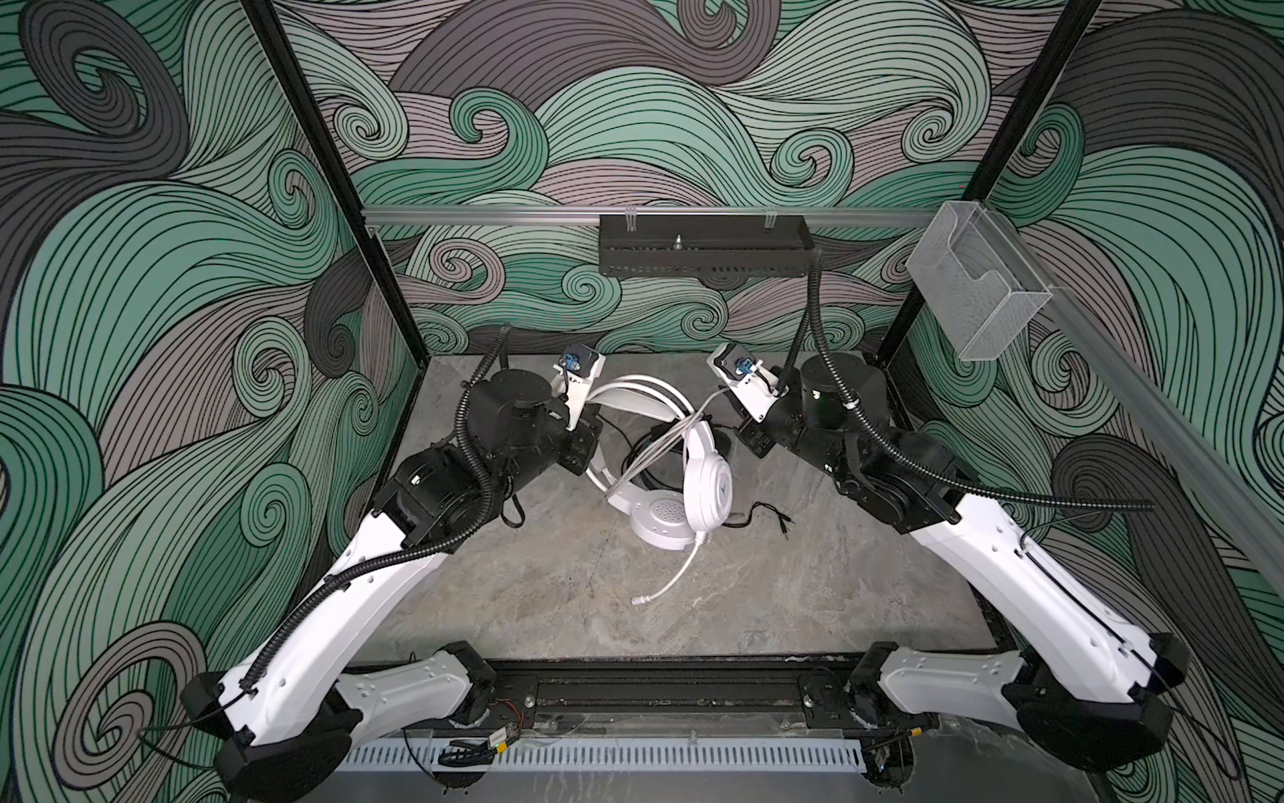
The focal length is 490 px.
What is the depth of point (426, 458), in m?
0.431
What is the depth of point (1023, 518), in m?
0.853
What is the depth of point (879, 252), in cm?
107.7
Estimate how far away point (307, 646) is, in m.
0.377
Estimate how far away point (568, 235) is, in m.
1.039
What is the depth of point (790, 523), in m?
0.944
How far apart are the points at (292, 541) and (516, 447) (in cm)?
61.6
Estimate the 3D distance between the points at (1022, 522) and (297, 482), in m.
1.256
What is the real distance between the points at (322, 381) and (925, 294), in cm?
117.6
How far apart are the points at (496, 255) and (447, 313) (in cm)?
22.2
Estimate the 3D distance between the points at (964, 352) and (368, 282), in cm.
118.0
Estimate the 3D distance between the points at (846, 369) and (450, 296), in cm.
99.1
